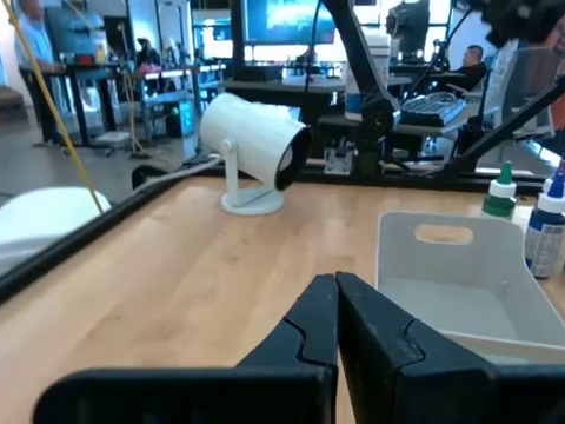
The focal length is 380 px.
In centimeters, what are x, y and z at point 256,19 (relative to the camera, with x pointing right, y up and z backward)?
(-8.4, 61.9, -123.3)

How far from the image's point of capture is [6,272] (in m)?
0.45

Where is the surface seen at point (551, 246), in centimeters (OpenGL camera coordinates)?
(30.2, -3.9, -41.4)

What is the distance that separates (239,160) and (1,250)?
88.3 centimetres

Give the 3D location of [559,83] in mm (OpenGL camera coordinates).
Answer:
(468, 218, -624)

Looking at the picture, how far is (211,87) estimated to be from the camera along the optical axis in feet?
14.79

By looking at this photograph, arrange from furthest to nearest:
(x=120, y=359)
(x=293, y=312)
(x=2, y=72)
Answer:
1. (x=2, y=72)
2. (x=120, y=359)
3. (x=293, y=312)

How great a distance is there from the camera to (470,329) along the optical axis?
1.147ft

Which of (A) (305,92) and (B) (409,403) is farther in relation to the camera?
(A) (305,92)

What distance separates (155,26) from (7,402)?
4.68 m

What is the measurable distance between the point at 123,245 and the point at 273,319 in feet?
0.87

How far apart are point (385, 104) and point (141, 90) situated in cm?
396.0

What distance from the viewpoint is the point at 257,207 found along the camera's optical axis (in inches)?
24.47

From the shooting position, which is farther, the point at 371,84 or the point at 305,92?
the point at 305,92

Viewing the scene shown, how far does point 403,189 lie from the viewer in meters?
0.73

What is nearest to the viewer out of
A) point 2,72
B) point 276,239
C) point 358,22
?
point 276,239

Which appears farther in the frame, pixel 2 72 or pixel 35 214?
pixel 2 72

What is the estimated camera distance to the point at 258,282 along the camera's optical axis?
44.1 centimetres

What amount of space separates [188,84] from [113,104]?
0.86 m

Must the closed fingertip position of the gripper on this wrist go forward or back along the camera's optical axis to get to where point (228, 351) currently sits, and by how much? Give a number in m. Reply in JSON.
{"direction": "forward", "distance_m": 0.230}

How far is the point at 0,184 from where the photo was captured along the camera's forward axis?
3271 mm

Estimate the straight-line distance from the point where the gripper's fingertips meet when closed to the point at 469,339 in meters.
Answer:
0.16

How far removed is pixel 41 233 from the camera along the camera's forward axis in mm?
1092

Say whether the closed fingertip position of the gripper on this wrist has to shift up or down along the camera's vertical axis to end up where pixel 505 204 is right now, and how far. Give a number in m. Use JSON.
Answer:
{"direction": "up", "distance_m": 0.030}

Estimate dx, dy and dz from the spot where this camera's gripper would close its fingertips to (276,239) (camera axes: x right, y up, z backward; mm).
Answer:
(-23, -19, -428)

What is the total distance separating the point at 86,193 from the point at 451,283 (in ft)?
4.19

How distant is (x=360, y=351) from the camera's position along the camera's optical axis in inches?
3.10
